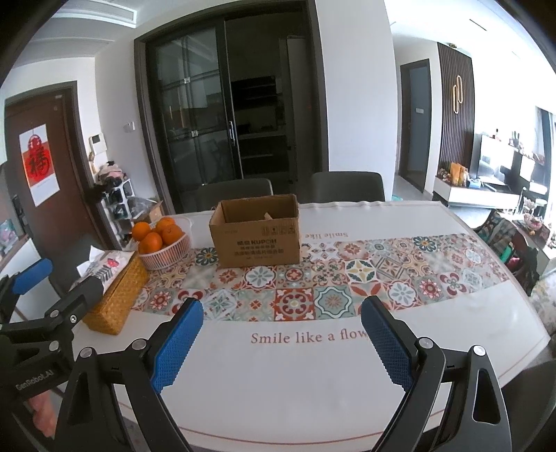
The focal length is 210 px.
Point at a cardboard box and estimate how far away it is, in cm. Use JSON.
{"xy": [256, 235], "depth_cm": 54.5}
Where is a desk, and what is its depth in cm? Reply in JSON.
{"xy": [278, 382], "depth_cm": 32.8}
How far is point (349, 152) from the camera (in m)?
1.541
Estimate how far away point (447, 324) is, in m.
0.360
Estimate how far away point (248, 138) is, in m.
1.872
